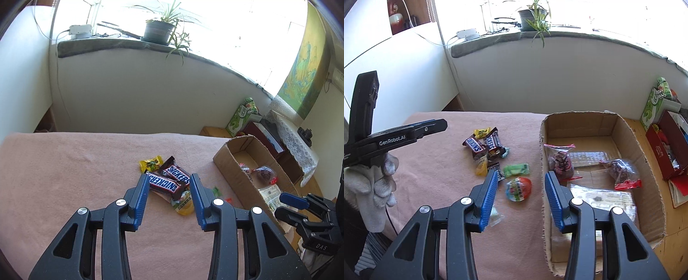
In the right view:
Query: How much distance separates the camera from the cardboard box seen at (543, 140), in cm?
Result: 23.1
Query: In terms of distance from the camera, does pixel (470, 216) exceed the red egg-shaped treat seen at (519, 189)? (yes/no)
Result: no
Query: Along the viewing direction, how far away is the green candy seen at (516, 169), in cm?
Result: 25.6
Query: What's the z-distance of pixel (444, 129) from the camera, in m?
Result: 0.197
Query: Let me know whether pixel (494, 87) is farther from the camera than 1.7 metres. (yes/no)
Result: no
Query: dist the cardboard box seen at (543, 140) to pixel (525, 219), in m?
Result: 0.131
